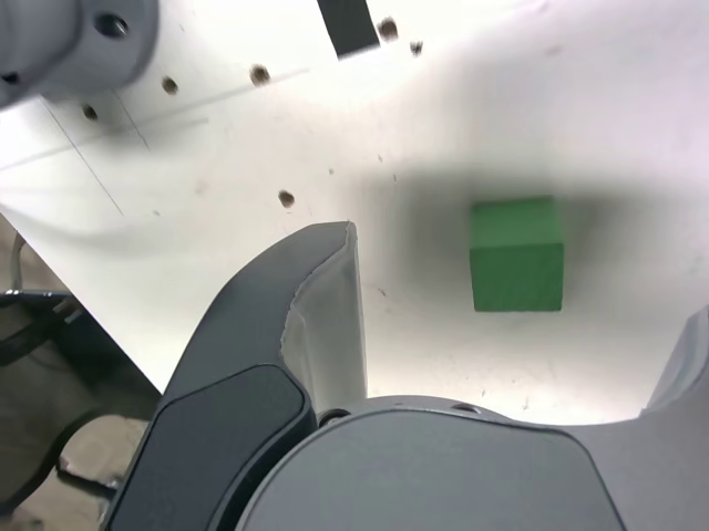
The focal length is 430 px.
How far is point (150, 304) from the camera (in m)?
0.338
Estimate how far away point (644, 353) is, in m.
0.256
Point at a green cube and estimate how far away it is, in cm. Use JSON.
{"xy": [516, 253], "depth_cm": 18.0}
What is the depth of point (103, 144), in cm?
25.1
